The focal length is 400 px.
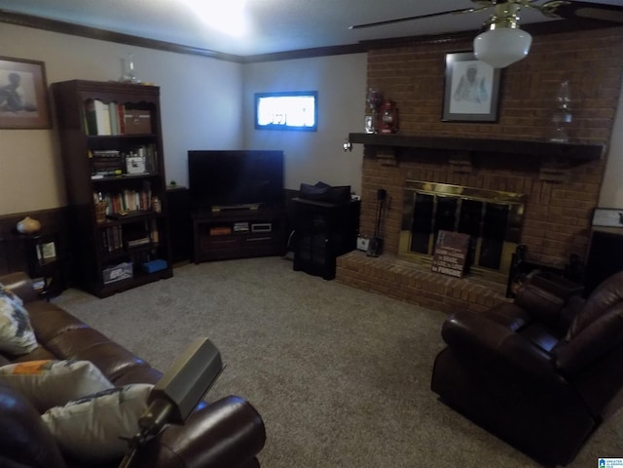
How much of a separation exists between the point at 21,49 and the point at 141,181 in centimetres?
142

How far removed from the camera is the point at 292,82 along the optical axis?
4.80 meters

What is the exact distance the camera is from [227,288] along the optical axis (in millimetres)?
3916

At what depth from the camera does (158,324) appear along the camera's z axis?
319 cm

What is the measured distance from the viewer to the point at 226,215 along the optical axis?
4.59 m

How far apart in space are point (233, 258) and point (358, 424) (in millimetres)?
2939

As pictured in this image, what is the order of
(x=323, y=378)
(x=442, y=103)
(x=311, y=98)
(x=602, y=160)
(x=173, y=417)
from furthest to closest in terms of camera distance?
(x=311, y=98) > (x=442, y=103) > (x=602, y=160) > (x=323, y=378) > (x=173, y=417)

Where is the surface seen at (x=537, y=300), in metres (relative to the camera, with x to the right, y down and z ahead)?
(1.41, 0.42, 2.51)

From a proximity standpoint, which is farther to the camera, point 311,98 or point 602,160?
point 311,98

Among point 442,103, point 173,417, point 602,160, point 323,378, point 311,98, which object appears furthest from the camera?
point 311,98

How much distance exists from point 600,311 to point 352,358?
4.82ft

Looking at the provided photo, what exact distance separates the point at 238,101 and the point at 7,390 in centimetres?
481

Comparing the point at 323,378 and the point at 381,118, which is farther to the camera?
the point at 381,118

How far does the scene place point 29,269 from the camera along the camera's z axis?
11.0ft

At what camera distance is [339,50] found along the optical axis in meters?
4.31

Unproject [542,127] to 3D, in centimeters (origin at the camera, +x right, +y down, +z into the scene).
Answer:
(186, -86, 323)

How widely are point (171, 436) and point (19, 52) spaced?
351 centimetres

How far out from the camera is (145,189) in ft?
13.1

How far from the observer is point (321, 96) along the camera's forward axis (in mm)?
4582

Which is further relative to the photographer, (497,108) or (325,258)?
(325,258)

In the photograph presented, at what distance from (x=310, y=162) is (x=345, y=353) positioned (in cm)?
265

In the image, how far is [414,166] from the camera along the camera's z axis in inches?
155

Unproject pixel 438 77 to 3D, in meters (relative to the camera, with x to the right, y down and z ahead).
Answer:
(1.16, -1.42, 3.67)
